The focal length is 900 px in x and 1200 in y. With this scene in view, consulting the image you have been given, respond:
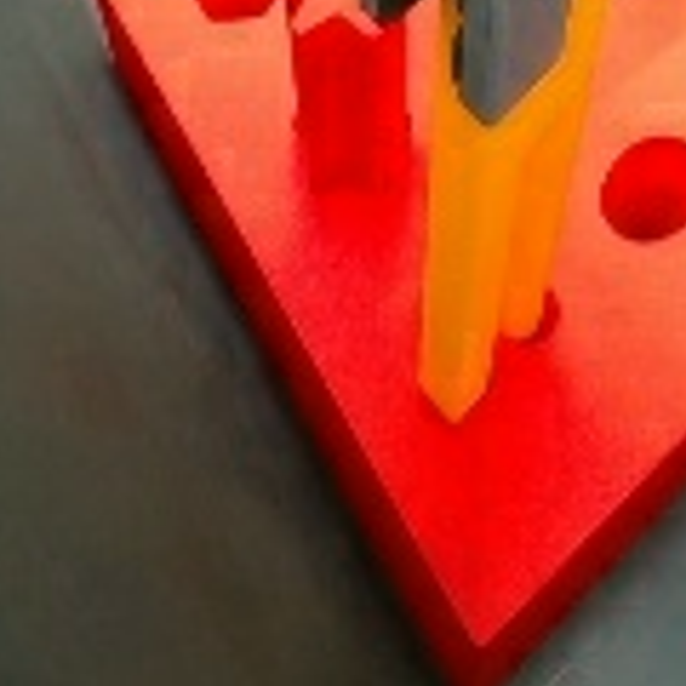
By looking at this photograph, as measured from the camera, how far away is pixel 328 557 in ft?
0.858

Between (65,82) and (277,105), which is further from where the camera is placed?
(65,82)

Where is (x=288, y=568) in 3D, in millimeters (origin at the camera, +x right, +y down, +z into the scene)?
(-14, 45, 247)

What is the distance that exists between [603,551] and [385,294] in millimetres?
81

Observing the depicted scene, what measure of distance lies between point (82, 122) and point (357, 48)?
12.2 centimetres

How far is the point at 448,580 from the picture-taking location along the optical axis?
226 mm

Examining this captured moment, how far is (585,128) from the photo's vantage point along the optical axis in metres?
0.276

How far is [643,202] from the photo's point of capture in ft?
0.948

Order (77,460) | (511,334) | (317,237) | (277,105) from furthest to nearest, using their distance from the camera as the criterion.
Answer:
(277,105), (317,237), (511,334), (77,460)

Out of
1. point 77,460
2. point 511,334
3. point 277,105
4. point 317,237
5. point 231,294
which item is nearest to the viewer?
point 77,460

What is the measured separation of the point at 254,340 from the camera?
30.1 cm

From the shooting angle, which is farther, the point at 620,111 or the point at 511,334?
the point at 620,111

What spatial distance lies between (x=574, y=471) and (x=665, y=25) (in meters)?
0.130

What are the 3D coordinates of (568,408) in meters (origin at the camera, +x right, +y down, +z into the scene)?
(0.061, 0.013, 0.241)

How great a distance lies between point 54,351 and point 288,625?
0.079m

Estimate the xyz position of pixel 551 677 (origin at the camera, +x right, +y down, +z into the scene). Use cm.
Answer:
(6.0, 7.1, 26.3)

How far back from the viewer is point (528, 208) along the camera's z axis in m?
0.200

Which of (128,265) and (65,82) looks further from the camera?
(65,82)

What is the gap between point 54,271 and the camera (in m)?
0.254

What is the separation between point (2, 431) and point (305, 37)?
102 mm

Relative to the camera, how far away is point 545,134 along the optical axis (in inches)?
7.14

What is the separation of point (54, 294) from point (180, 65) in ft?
0.263

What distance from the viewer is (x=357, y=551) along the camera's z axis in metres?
0.270
